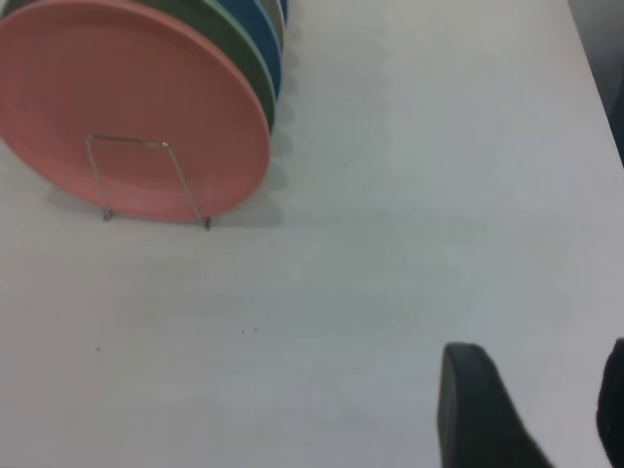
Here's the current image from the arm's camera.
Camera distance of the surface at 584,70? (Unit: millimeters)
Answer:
604 mm.
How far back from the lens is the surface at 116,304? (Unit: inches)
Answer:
18.1 in.
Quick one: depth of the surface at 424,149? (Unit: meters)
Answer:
0.547 m.
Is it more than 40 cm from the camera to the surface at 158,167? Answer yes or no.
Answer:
Yes.
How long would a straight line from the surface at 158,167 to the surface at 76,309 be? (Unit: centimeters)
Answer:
12.7 cm.
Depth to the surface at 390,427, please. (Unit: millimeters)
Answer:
416 mm.
